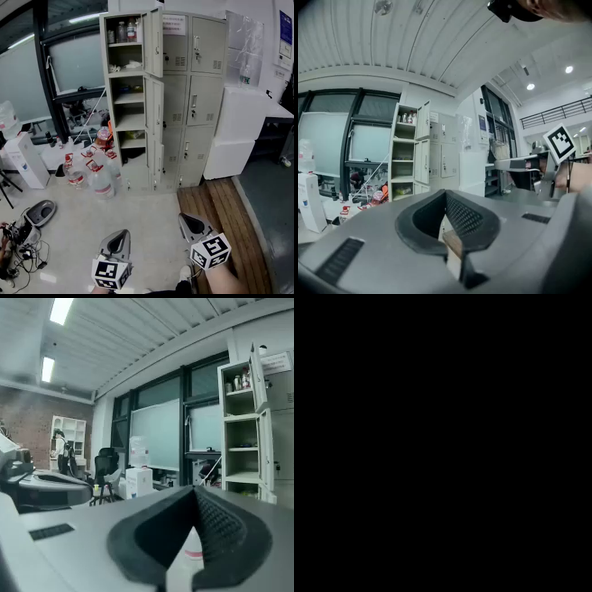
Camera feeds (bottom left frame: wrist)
Prompt: From where this photo was taken, how far away is point (104, 512)?
Response: about 7.2 centimetres

Prompt: Say how much deeper point (116, 349) sits than point (282, 310).
Response: about 170.9 centimetres

Prompt: With point (141, 332) as zero, what's the depth of point (185, 365)?
Response: about 30.0 centimetres

Prompt: How far away from the viewer does point (226, 318) sit?
Response: about 105.3 centimetres

Prompt: Could you estimate how far point (266, 470) is from the camera?
Response: about 56.1 centimetres

